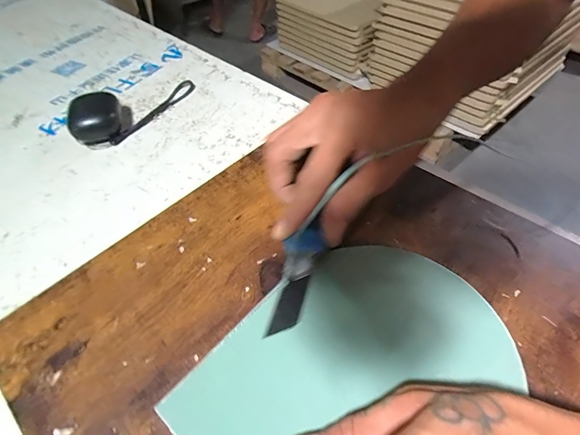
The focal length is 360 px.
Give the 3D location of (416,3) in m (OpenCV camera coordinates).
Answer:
(0.543, -0.920, 1.559)

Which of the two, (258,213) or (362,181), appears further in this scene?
(258,213)

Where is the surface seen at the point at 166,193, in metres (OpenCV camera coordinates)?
(-0.107, -0.020, 0.312)

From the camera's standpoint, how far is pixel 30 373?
0.214 metres

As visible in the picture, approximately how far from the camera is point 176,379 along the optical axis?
209 mm

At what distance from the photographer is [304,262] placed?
0.768 ft

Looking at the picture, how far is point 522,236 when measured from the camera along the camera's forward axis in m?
0.262

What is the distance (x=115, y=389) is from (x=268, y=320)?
0.095 meters

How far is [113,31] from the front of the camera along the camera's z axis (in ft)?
1.774

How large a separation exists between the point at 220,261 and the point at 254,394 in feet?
0.322

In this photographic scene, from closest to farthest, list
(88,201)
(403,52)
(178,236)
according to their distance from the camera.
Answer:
(178,236)
(88,201)
(403,52)

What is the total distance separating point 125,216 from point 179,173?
6.1 cm

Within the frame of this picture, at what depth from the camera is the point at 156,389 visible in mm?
206

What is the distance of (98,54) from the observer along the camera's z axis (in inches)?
19.54

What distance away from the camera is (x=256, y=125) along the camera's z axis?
37.5 cm

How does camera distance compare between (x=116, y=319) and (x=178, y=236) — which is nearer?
(x=116, y=319)

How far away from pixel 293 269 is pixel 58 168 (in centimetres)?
25.8

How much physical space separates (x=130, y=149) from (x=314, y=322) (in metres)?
0.255

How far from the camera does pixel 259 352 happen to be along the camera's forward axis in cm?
20.5

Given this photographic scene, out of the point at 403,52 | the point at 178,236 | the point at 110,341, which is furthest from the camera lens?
the point at 403,52

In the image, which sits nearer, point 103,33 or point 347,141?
point 347,141

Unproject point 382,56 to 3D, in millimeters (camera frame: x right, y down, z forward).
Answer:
(438, -763, 1720)

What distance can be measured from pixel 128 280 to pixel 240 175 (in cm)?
12.6
